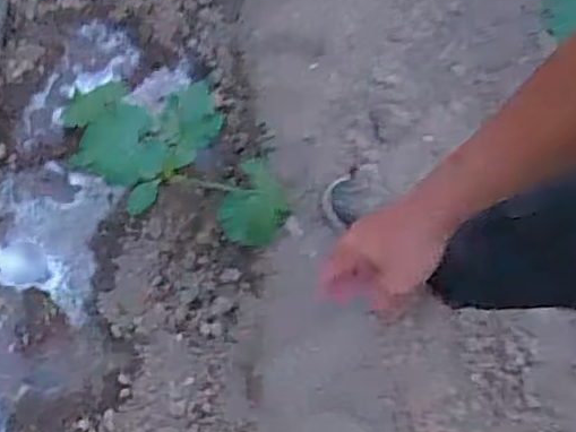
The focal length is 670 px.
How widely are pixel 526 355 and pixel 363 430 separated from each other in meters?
0.288

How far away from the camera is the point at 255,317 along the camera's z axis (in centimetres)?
105.4

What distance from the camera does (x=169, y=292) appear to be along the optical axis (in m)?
1.047

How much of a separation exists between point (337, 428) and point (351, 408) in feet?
0.112

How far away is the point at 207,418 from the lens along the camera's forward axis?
0.989 metres

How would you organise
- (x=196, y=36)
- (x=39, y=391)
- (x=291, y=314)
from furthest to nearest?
1. (x=196, y=36)
2. (x=291, y=314)
3. (x=39, y=391)

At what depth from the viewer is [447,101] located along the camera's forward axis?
1290mm

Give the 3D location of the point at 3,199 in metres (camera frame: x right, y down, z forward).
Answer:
(-0.453, -0.021, 1.014)

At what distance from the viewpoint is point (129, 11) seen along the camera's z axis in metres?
1.224

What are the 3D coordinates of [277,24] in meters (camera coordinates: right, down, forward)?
(-0.022, -0.360, 1.261)

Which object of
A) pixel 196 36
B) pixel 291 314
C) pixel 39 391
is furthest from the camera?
pixel 196 36

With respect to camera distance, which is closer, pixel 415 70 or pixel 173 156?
pixel 173 156

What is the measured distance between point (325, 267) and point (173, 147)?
19.16 inches

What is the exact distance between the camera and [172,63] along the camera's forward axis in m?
1.199

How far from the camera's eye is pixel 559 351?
45.35 inches

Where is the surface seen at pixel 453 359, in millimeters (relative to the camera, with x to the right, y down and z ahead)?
(222, 201, 1099)

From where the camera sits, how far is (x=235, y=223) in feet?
3.369

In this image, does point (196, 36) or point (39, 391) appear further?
point (196, 36)

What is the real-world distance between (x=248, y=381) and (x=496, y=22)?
85.3 cm

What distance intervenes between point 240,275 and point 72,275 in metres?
0.259

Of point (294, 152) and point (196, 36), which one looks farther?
point (196, 36)

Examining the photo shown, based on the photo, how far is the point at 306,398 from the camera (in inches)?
39.74

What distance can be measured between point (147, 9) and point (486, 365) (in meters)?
0.818
